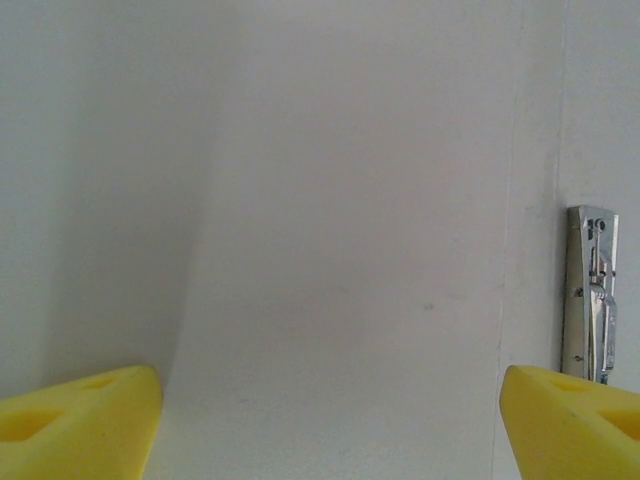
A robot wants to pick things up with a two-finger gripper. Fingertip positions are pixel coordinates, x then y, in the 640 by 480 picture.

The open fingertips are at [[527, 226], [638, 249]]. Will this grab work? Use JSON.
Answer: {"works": true}

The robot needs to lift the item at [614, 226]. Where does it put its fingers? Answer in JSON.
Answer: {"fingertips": [[579, 396], [589, 187]]}

